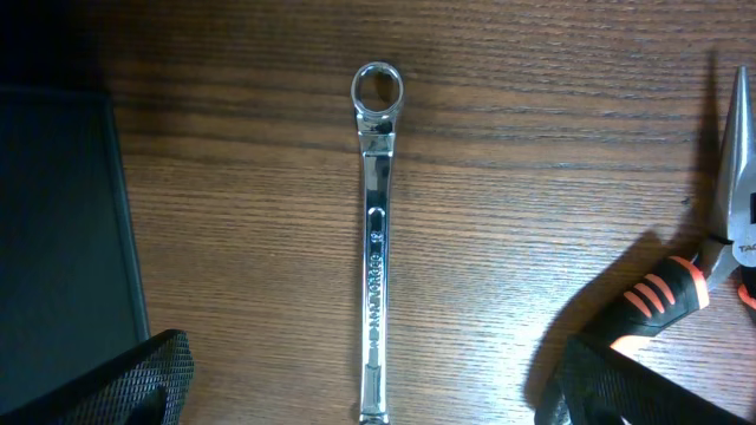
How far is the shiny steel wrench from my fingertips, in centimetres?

approximately 7.9 centimeters

